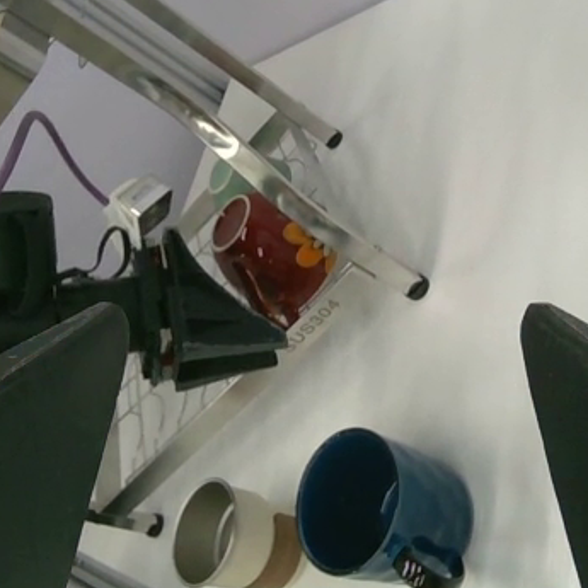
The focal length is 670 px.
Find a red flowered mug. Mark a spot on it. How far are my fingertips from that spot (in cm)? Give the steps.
Where the fingertips would meet: pixel (322, 314), depth ≈ 14.9 cm
Red flowered mug: pixel (273, 261), depth ≈ 56.8 cm
Ahead = object depth - fingertip depth = 56.8 - 14.9 = 41.9 cm
Right of the fingertips ≈ -5.2 cm
Down from the fingertips ≈ 1.2 cm
Straight-line distance = √(ahead² + right² + down²) = √(41.9² + (-5.2)² + 1.2²) = 42.2 cm
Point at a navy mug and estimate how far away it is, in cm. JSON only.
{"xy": [416, 507], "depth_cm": 39.9}
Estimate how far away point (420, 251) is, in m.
0.595
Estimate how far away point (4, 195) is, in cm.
43.3
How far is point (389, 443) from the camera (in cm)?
41.7
